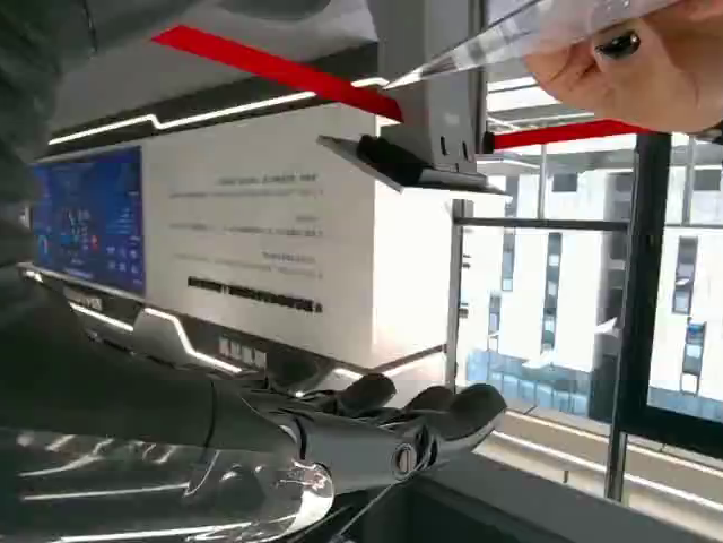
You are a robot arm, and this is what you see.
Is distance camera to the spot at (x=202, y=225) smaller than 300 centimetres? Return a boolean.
False
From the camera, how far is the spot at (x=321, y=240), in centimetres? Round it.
Around 359 centimetres.
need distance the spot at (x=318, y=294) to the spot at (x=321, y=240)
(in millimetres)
Around 405 millimetres.
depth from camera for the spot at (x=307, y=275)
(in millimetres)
Around 3713 millimetres.
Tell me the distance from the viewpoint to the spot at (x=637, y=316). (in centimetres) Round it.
Around 307 centimetres.
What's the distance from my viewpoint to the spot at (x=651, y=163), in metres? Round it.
Around 3.00 metres.
